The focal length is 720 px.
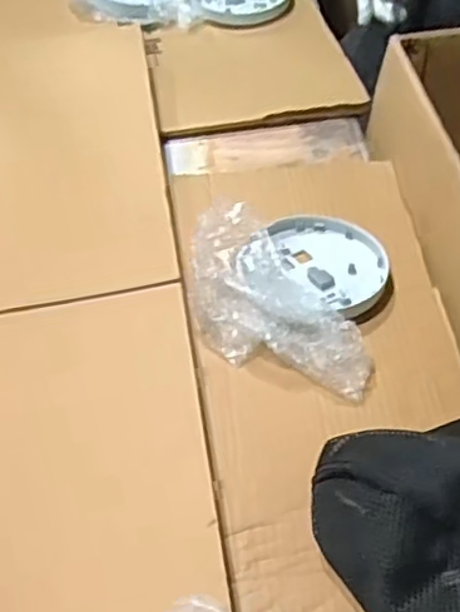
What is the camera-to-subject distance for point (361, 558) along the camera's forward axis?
0.452 m

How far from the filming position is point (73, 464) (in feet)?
1.757

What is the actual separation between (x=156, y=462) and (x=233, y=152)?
1.424ft

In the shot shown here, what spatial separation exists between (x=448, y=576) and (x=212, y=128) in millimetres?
604

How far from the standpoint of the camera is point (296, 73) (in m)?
0.930

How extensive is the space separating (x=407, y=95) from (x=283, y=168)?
147 mm

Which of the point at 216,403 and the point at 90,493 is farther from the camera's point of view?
the point at 216,403

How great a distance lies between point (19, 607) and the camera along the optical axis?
45.9 cm

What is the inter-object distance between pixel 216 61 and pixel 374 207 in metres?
0.299

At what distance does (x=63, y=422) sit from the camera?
563 mm

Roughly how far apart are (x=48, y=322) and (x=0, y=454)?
0.138 meters

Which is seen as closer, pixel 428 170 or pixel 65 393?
pixel 65 393

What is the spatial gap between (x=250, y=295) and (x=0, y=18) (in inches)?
22.96

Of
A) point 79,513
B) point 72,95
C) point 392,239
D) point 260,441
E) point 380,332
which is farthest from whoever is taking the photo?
point 72,95

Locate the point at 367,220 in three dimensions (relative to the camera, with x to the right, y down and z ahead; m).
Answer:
(0.141, -0.082, 0.754)

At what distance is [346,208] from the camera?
76.9 centimetres

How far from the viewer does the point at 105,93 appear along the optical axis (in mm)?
853

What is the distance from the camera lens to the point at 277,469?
0.544 metres

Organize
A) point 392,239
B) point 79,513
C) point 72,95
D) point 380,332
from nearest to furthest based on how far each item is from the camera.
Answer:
point 79,513 < point 380,332 < point 392,239 < point 72,95

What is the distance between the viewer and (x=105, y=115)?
833 mm

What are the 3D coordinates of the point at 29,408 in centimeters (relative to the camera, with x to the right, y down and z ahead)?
(-15.7, 8.3, 57.3)

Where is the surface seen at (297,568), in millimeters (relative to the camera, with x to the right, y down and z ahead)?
(48, 186, 485)

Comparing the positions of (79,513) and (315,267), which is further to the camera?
(315,267)
